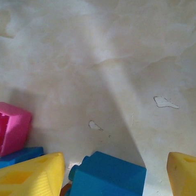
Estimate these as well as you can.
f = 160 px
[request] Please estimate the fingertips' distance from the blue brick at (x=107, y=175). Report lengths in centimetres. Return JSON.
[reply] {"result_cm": 1.0}
